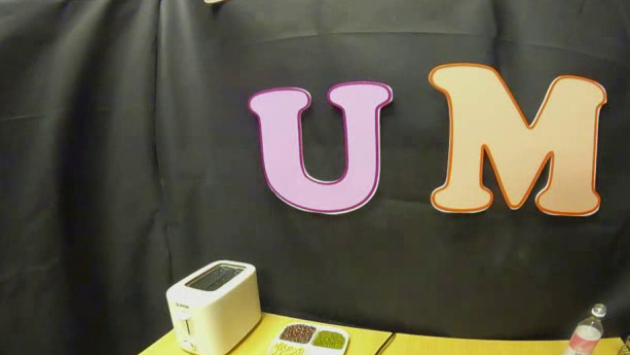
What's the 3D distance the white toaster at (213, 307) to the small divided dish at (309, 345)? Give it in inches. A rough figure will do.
I'd say 9 inches.
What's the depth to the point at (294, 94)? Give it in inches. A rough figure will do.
Estimated at 26 inches.
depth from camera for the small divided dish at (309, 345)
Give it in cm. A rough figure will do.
Looks like 58 centimeters.
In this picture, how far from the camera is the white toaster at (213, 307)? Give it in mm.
Depth: 536 millimeters.
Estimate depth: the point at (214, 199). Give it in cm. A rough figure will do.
74 centimeters or so.
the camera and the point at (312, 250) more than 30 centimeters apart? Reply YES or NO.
YES.
